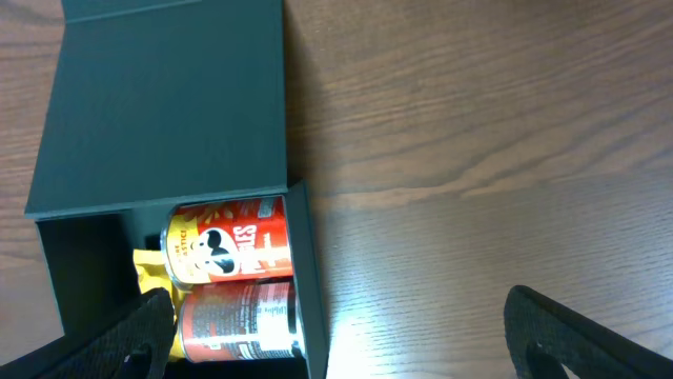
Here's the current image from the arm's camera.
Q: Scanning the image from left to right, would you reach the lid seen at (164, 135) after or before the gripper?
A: before
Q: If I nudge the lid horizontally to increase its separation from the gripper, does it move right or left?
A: left
